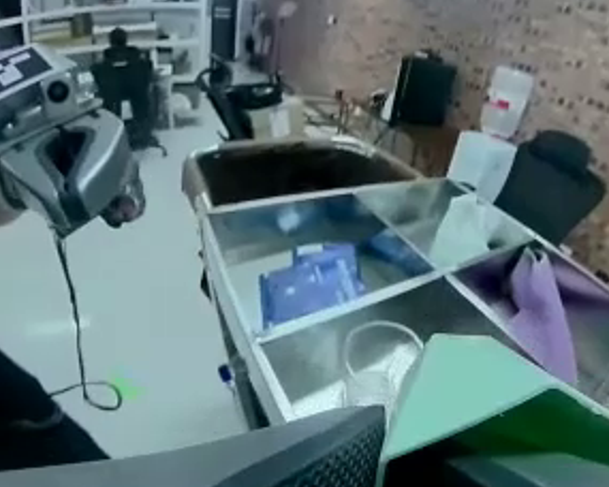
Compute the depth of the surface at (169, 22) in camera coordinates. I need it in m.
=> 6.088 metres from the camera.
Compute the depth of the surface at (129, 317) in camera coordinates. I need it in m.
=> 2.705 metres from the camera.
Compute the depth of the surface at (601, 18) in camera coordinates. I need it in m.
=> 1.874 metres from the camera.
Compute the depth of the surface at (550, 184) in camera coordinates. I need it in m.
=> 1.844 metres from the camera.
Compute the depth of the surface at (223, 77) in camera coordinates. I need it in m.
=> 2.789 metres from the camera.
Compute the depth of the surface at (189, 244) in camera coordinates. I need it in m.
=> 3.553 metres from the camera.
